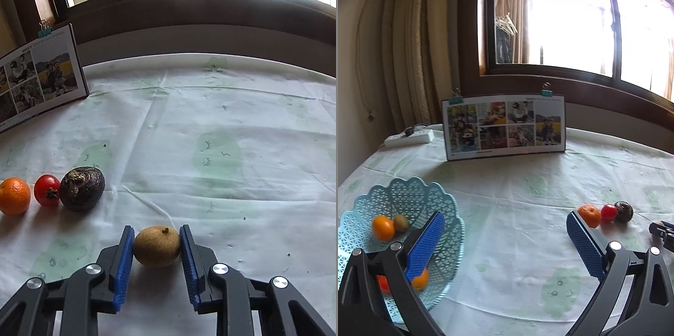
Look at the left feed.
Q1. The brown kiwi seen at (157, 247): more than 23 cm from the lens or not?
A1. No.

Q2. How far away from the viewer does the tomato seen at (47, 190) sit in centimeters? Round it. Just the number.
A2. 14

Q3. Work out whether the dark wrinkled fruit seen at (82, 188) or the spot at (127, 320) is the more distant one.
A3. dark wrinkled fruit seen at (82, 188)

